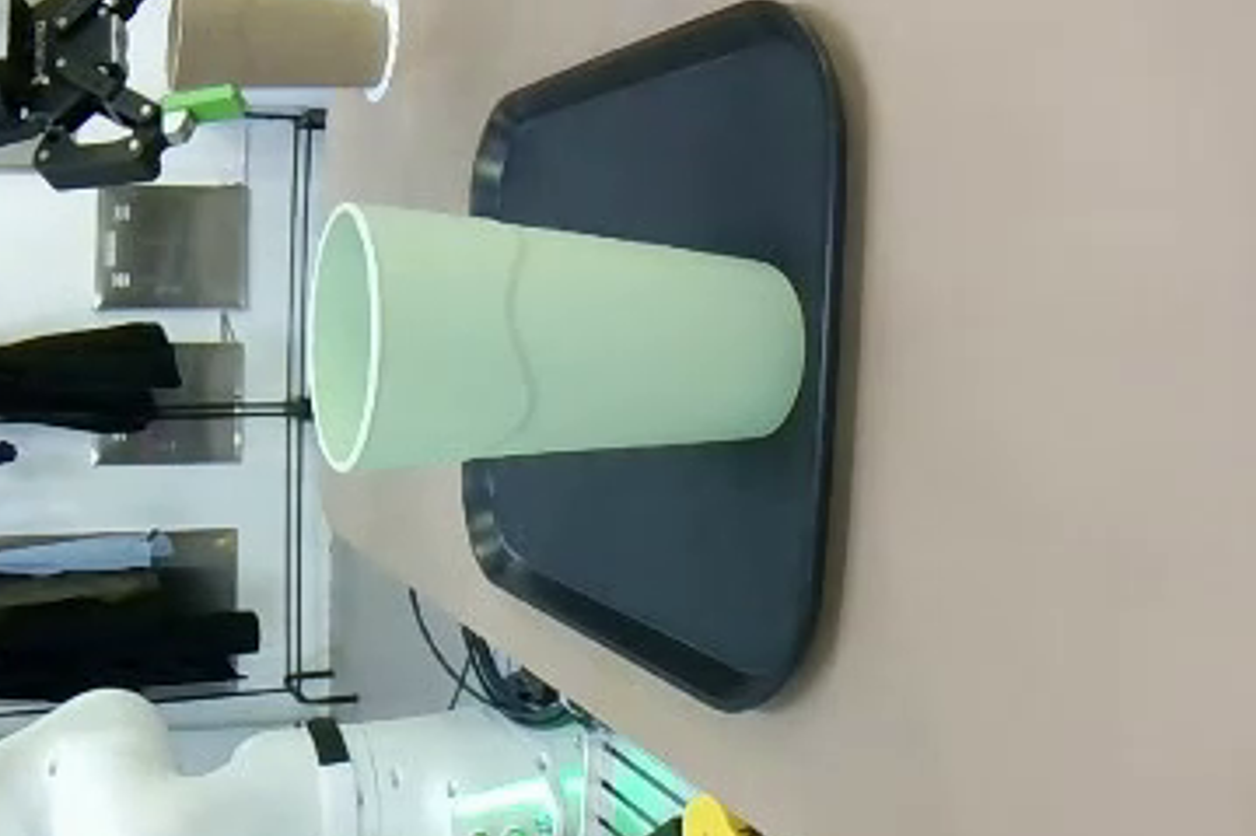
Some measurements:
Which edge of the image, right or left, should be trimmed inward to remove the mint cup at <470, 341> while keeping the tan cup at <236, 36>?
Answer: right
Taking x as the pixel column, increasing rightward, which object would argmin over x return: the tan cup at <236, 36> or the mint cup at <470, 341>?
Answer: the tan cup
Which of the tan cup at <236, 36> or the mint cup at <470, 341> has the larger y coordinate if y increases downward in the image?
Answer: the mint cup
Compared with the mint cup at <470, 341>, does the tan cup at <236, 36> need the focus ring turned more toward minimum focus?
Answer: no
